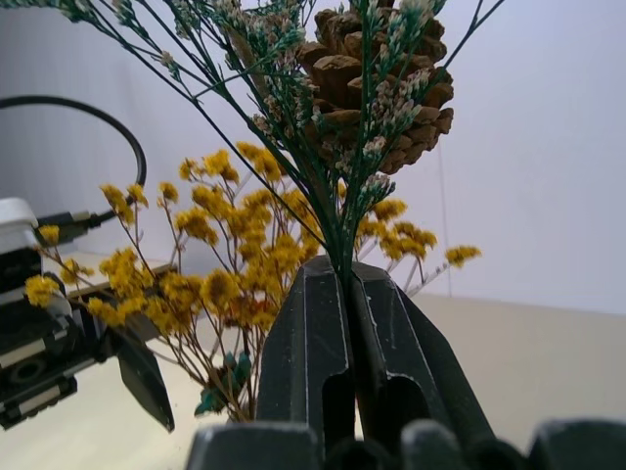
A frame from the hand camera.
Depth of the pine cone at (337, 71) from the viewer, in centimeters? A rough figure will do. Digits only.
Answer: 9
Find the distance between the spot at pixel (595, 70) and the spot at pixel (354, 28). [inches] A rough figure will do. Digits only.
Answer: 23
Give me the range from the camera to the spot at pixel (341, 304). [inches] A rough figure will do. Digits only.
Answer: 3
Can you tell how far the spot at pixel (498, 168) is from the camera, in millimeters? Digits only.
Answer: 618
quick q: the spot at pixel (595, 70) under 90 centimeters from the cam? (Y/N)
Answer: Y
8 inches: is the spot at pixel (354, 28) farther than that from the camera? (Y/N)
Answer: N
